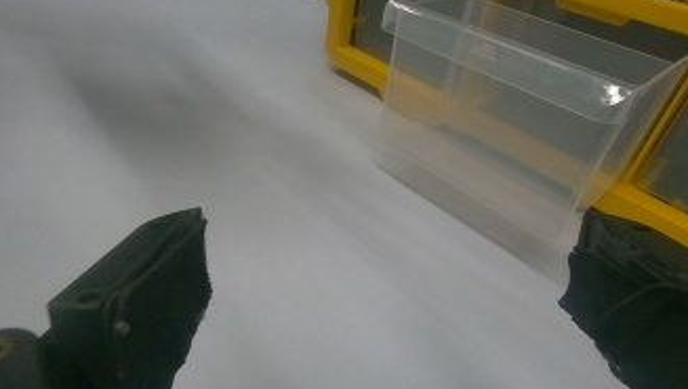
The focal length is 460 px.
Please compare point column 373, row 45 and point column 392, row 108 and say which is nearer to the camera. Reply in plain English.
Should be point column 392, row 108.
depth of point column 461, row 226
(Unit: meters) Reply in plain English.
0.254 m or so.
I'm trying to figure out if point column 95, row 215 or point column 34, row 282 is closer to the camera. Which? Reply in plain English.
Point column 34, row 282 is in front.
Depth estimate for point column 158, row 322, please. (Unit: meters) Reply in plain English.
Its depth is about 0.076 m.
